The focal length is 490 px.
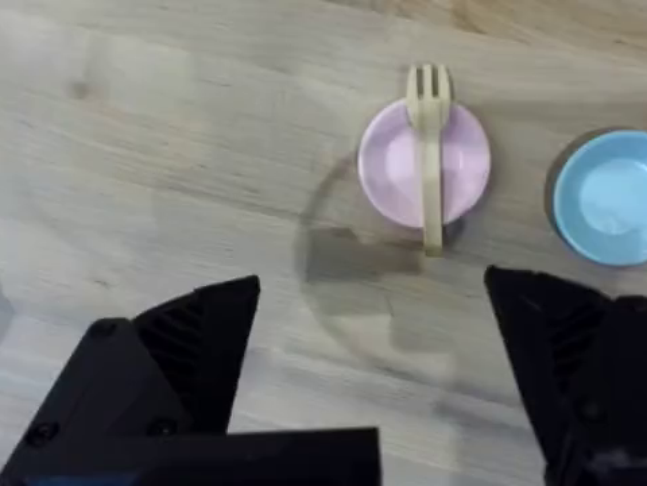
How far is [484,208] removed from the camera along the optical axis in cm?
30.0

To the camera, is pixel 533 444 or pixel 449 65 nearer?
pixel 449 65

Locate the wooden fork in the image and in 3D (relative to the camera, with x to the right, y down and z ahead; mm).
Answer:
(429, 149), at (64, -57, 292)

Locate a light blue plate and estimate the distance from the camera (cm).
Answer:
[623,196], 27.7 cm

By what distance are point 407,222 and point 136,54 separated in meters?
0.203

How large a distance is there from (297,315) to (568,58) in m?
0.232

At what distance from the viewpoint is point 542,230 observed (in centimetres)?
29.6

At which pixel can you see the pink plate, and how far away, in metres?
[390,170], 0.301 metres

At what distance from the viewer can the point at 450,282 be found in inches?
12.31

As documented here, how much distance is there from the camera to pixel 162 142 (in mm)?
333

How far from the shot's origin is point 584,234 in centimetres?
28.2

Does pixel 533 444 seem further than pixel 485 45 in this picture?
Yes

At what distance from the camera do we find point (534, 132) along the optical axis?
0.939ft

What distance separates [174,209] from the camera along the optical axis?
1.115ft

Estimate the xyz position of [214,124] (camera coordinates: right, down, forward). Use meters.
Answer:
(-0.069, -0.076, 0.323)

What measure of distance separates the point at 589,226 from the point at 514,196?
48mm

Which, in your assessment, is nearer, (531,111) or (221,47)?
(531,111)

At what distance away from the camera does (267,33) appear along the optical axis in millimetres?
306

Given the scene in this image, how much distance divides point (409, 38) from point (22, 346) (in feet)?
1.140

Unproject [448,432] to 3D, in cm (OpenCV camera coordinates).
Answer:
(8.5, 12.9, 33.2)
